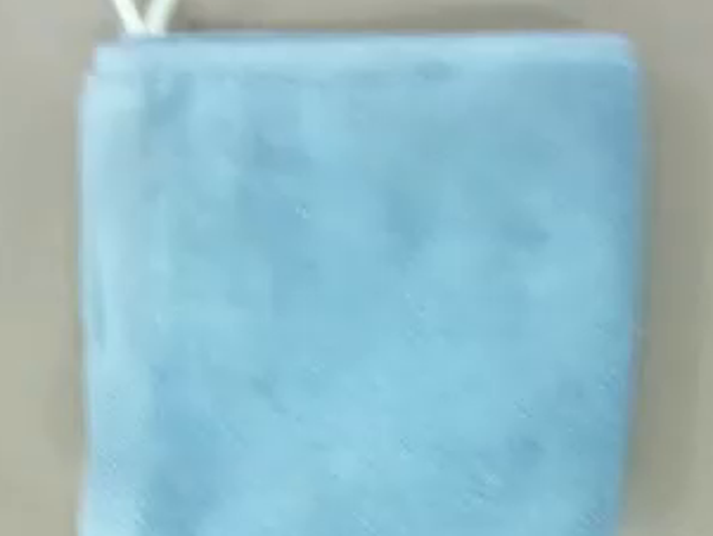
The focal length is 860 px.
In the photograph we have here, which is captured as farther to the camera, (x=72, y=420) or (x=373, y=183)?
(x=72, y=420)

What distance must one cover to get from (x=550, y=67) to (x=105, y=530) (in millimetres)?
205

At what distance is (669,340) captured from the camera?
26.1 centimetres

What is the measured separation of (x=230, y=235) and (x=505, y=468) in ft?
0.37

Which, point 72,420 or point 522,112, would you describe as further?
point 72,420

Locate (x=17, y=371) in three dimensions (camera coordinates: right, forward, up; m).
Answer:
(-0.128, 0.306, -0.036)

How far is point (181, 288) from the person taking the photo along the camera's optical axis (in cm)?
27.5

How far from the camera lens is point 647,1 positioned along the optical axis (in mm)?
249

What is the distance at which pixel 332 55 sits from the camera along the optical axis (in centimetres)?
26.0

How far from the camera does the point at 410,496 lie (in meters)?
0.27

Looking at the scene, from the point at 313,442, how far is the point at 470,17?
14.3 cm

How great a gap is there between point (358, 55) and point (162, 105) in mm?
67

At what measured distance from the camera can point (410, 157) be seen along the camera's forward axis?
25.6 centimetres

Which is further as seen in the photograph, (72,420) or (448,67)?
(72,420)

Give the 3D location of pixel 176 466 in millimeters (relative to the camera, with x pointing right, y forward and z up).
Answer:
(-60, 275, -64)

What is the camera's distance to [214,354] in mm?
275

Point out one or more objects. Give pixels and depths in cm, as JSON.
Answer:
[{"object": "folded blue-grey towel", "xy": [354, 302], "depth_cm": 26.6}]

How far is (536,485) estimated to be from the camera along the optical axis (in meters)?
0.26
